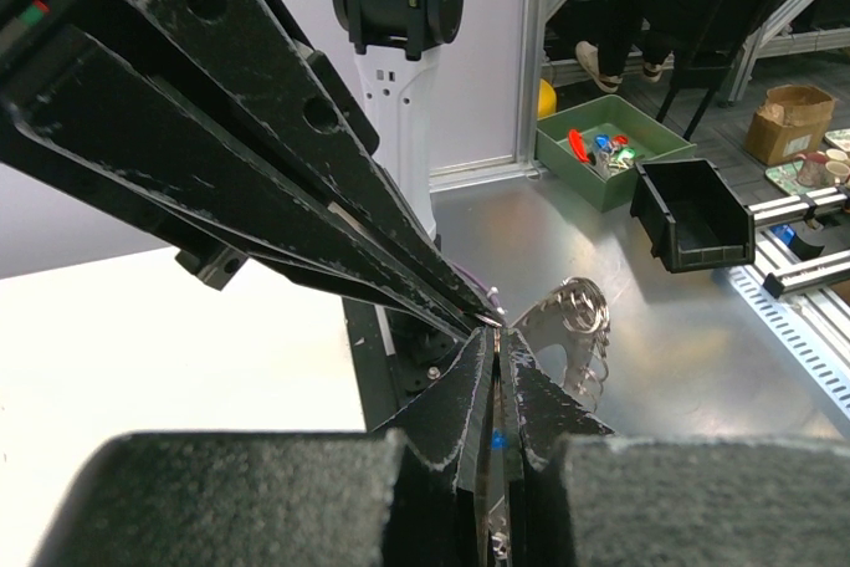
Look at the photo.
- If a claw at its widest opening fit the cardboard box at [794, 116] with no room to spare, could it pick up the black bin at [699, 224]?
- yes
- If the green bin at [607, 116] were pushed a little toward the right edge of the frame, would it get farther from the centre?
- yes
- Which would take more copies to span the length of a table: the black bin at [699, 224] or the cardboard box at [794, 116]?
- the black bin
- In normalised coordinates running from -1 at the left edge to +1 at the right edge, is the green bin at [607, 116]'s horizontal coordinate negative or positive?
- positive
